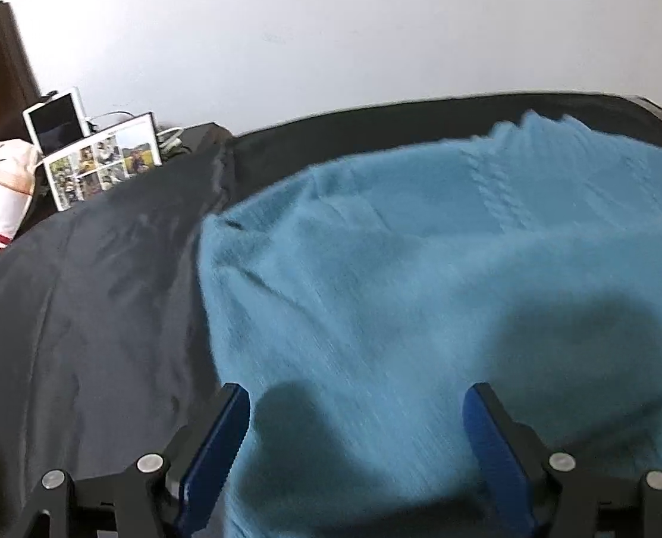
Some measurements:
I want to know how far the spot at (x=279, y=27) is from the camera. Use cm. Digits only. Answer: 65.6
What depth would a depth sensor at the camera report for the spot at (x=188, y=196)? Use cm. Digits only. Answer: 26.4
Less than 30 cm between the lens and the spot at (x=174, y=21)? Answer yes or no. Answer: No
